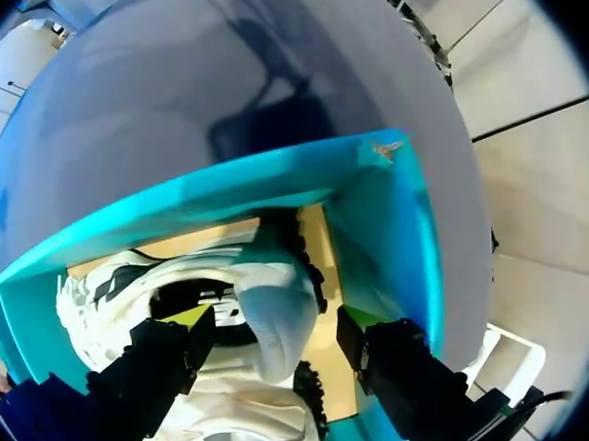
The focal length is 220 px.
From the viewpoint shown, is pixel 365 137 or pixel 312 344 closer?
pixel 365 137

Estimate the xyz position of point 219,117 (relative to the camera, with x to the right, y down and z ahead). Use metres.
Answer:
(-0.074, -0.105, 0.193)

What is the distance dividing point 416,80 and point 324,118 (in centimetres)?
15.3

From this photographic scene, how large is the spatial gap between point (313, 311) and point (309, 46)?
271mm

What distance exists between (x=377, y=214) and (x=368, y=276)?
45mm

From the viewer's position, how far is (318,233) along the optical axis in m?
0.194

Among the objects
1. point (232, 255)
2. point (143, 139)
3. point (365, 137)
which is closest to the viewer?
point (365, 137)

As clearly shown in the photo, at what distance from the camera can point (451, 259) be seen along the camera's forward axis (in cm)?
20.9

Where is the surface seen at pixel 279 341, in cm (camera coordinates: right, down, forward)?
(-0.5, 4.5, 7.2)

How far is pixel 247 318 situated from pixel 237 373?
0.066 m

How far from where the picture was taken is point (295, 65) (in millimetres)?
197

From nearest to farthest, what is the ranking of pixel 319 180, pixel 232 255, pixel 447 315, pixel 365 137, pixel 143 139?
pixel 365 137, pixel 319 180, pixel 232 255, pixel 143 139, pixel 447 315

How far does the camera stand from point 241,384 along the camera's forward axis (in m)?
0.149

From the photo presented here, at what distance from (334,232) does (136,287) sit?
14.9 cm

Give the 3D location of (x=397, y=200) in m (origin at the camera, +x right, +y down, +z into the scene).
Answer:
(0.034, -0.006, 0.066)

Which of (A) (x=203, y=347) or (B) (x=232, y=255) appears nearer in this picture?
(A) (x=203, y=347)

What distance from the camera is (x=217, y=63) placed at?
192 millimetres

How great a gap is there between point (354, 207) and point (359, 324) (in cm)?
5.9

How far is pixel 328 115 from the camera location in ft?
0.655

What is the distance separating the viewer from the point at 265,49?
0.195 m

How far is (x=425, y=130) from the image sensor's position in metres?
0.206

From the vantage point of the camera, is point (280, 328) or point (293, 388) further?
point (293, 388)

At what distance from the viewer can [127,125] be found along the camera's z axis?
186 millimetres
